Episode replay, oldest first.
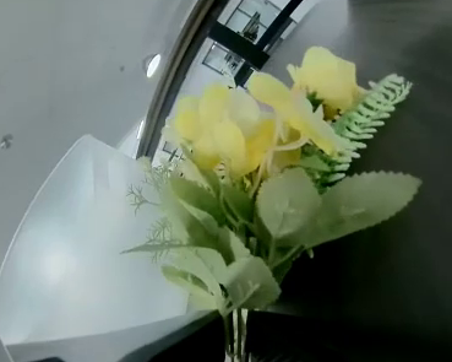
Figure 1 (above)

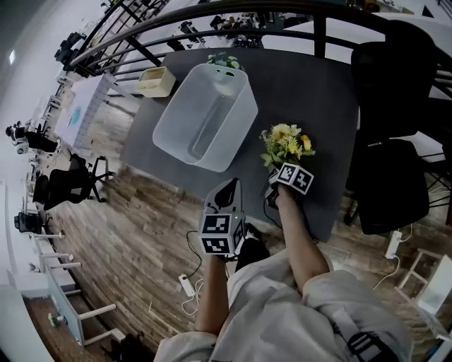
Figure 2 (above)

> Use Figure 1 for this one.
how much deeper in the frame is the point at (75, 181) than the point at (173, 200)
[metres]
0.110
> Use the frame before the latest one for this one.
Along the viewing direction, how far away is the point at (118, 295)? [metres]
0.172
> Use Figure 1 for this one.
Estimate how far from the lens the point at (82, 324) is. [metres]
0.135
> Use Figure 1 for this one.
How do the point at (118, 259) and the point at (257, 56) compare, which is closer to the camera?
point at (118, 259)
